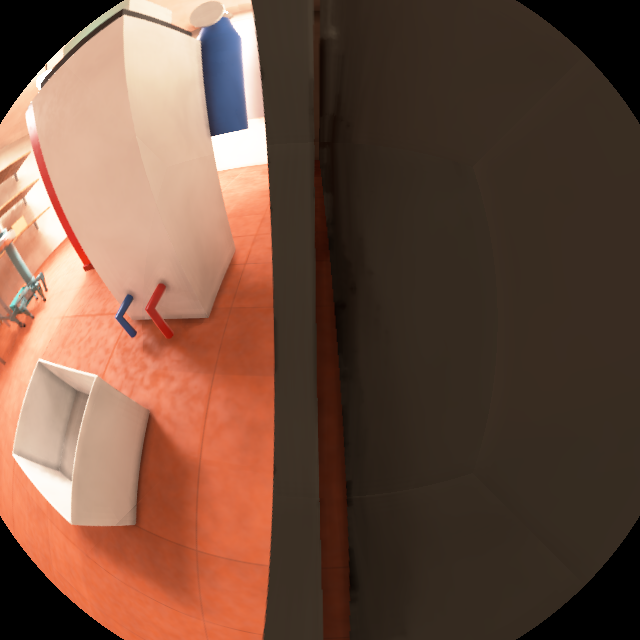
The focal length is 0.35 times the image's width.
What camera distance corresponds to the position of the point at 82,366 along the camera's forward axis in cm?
73.1

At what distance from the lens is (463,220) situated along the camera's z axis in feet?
0.304

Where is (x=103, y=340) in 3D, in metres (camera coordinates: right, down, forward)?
(-1.206, 0.114, 0.845)

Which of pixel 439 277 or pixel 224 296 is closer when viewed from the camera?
pixel 439 277

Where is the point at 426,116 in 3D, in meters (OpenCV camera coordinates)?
(0.072, -0.139, 0.097)

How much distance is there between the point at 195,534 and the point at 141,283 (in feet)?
3.197

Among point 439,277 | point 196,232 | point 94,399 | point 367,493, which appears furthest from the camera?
point 196,232

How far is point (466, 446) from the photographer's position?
0.087 meters

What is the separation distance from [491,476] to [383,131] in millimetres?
303

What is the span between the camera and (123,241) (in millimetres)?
581

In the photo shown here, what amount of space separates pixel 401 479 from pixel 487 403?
5.62 inches

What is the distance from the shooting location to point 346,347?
1.931ft

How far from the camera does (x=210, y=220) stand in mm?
906

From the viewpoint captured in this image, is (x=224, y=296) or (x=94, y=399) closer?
(x=94, y=399)

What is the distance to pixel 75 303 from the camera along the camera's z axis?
1.044 m

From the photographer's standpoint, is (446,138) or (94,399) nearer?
(446,138)

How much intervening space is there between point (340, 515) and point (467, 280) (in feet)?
2.304

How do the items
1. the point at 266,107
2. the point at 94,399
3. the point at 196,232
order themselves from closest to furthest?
1. the point at 266,107
2. the point at 94,399
3. the point at 196,232

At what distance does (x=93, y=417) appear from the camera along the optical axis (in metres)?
0.371

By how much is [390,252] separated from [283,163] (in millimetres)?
214

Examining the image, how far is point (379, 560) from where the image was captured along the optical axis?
17.1 cm

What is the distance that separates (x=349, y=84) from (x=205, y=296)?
0.934 meters

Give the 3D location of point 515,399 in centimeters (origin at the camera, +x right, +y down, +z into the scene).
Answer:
(7.6, 3.1, 6.1)
